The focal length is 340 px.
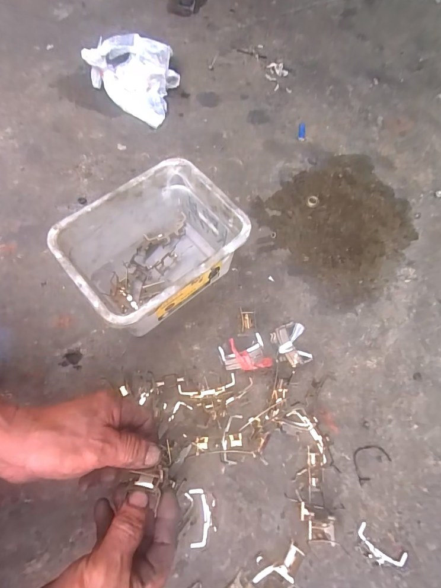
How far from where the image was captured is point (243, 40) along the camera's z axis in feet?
2.21

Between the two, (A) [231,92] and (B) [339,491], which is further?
(A) [231,92]

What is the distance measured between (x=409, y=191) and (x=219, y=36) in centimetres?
49.6

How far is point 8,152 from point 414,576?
0.78m

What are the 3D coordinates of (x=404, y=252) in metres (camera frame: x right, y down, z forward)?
(0.273, -0.062, 0.497)

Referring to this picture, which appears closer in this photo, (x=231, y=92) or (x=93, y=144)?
(x=93, y=144)

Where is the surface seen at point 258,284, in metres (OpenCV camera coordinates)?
(0.052, -0.014, 0.464)

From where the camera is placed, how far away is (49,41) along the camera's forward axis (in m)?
0.69

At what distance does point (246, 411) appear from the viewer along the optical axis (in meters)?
0.40

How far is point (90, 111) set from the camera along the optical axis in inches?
23.47

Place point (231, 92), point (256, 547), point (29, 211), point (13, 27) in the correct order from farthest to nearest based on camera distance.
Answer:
point (13, 27) > point (231, 92) > point (29, 211) > point (256, 547)

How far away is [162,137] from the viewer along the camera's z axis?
0.57 metres

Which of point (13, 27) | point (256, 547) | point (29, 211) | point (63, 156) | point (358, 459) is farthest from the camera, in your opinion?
point (13, 27)

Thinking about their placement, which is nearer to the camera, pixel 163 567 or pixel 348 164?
pixel 163 567

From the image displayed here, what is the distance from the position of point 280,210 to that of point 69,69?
50.8 cm

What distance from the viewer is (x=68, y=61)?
2.140 ft

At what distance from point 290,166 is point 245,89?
20.9 cm

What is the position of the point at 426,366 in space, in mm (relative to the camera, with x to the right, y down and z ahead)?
(268, 95, 437)

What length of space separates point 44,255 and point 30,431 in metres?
0.29

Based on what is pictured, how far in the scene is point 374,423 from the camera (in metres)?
0.41

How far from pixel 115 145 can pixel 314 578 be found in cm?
63.9

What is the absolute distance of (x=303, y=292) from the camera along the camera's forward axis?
46.3cm

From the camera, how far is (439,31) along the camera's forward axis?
69.3 cm
